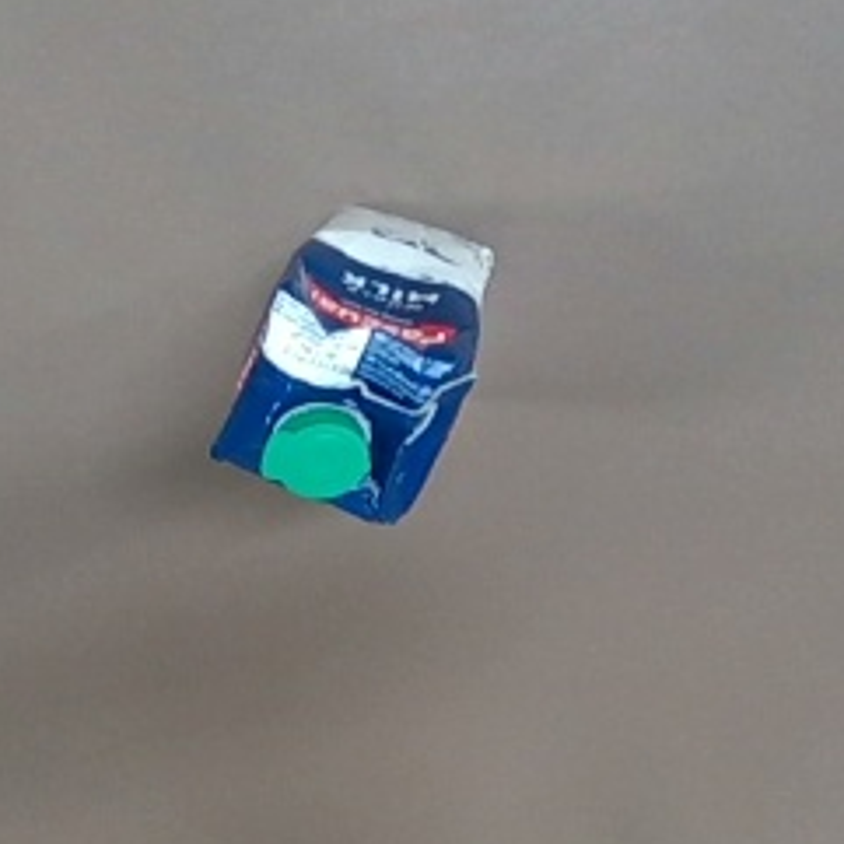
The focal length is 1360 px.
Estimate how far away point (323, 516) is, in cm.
65.5
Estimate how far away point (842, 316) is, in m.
0.624
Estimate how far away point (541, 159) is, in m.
0.611
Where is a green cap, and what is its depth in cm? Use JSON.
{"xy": [313, 453], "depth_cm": 44.7}
